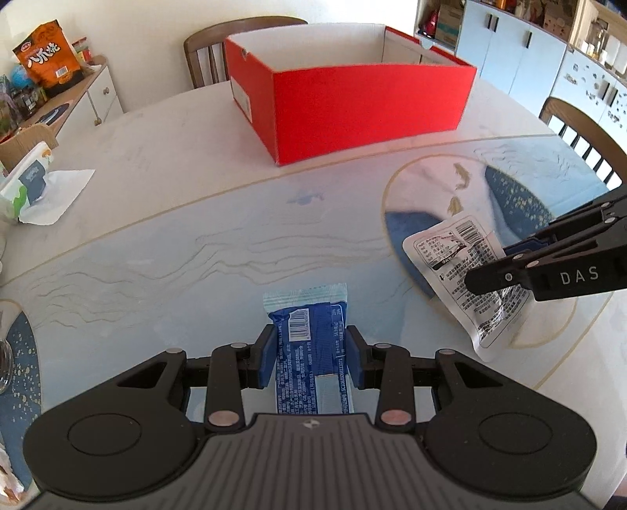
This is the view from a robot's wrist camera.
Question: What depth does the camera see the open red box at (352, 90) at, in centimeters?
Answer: 25.0 centimeters.

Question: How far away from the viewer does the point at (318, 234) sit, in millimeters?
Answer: 248 millimeters.

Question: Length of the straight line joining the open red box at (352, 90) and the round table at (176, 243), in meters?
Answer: 0.220 meters.

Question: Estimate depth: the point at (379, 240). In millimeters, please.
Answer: 246 millimeters.

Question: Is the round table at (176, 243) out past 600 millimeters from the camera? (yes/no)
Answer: No.

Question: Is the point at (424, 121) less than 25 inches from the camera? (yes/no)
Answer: Yes.

